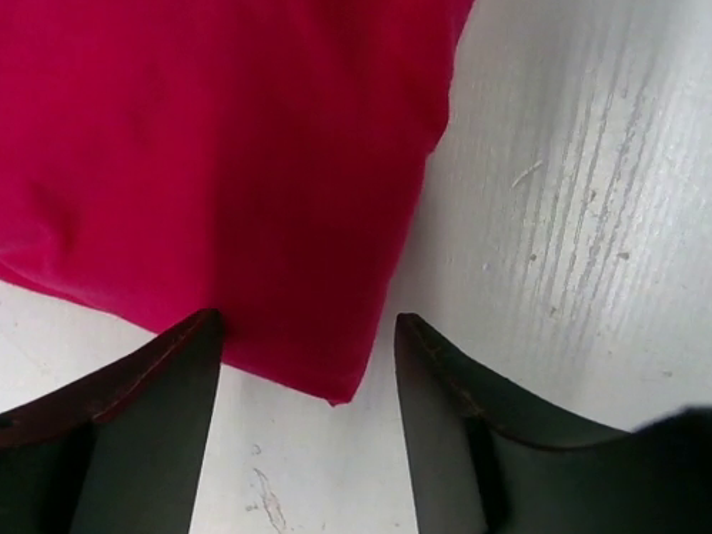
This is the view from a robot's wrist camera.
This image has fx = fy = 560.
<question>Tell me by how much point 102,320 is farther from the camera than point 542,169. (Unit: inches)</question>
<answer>1.3 inches</answer>
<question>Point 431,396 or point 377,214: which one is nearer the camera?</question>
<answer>point 431,396</answer>
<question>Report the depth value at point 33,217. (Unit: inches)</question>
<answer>5.7 inches</answer>
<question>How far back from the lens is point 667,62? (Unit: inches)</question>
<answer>5.7 inches</answer>
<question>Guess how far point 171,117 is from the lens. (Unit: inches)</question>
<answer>5.4 inches</answer>
